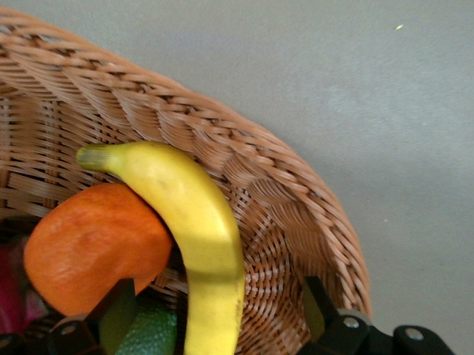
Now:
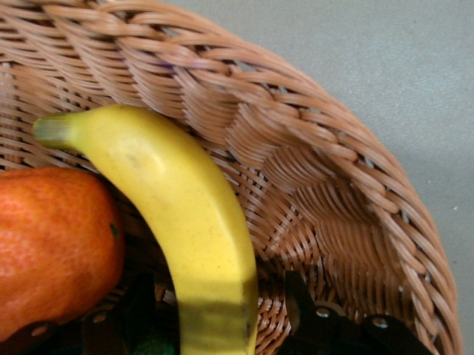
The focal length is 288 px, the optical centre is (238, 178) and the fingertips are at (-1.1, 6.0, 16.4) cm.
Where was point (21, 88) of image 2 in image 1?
[64, 120]
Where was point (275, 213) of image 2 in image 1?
[255, 221]
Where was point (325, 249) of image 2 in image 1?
[291, 248]
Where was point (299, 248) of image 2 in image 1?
[272, 248]
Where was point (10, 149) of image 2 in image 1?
[50, 166]
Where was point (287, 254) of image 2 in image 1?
[264, 252]
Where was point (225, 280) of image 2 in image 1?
[224, 267]
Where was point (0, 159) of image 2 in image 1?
[41, 173]
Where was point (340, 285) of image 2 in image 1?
[301, 273]
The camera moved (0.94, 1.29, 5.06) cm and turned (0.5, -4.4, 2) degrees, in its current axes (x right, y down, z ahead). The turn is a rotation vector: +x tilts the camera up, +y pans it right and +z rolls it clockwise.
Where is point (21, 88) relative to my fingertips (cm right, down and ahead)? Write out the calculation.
Match in image 1: (64, 120)
Lens distortion: small
Corrected for the turn = (64, 120) rotated by (-0.5, 4.4, -2) degrees = (91, 130)
Disparity in x = 91 − 21 = 70 px
Pixels from centre = 91 − 238 = -147 px
Depth = (focal length × move right − pixels from centre × move ahead) ÷ disparity = (288 × 0.94 − (-147) × 5.06) ÷ 70 = (270.72 − (-743.82)) ÷ 70 = 1014.54 ÷ 70 = 14.5 cm
Right of the camera ≈ -11.1 cm
Down from the camera ≈ -4.7 cm
From the fingertips = (right, down, depth) − fingertips = (-11.1, -4.7, 14.5) − (-1.1, 6.0, 16.4) = (-10.0, -10.7, -1.9) cm
Is that point where the fingertips would close? no
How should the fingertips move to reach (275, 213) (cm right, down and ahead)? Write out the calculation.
Match in image 1: (255, 221)
Lens distortion: small
Corrected for the turn = (255, 221) rotated by (-0.5, 4.4, -2) degrees = (279, 223)
Disparity in y = 223 − 213 = 10 px
Pixels from centre = 223 − 178 = 45 px
Depth = (focal length × move down − pixels from centre × move ahead) ÷ disparity = (288 × 1.29 − 45 × 5.06) ÷ 10 = (371.52 − 227.7) ÷ 10 = 143.82 ÷ 10 = 14.4 cm
Right of the camera = (x − centre x) × depth ÷ focal length = (275 − 238) × 14.4 ÷ 288 = 1.9 cm
Down from the camera = (y − centre y) × depth ÷ focal length = (213 − 178) × 14.4 ÷ 288 = 1.8 cm
From the fingertips = (right, down, depth) − fingertips = (1.9, 1.8, 14.4) − (-1.1, 6.0, 16.4) = (3.0, -4.2, -2.0) cm
Is that point where the fingertips would close? no
